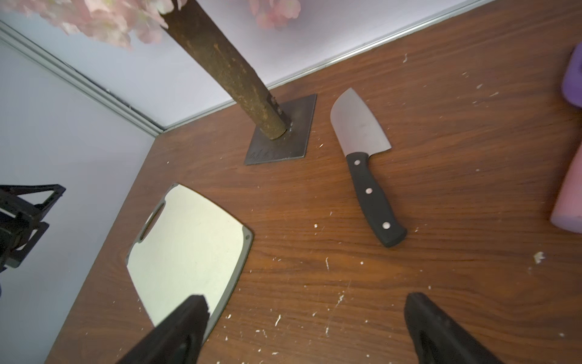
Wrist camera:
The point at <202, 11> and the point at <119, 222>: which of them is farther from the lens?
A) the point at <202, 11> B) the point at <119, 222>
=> B
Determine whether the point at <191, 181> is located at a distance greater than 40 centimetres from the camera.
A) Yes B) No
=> A
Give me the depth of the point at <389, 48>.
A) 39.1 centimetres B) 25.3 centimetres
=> A
